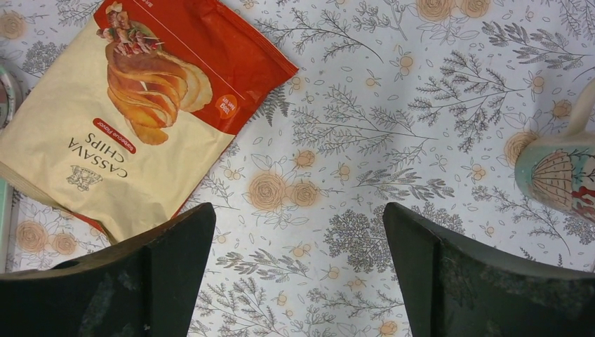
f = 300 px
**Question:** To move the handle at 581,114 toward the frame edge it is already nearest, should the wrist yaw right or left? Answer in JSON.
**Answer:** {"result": "left"}

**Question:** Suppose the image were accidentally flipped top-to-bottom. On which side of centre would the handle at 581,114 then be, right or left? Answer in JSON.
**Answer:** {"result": "right"}

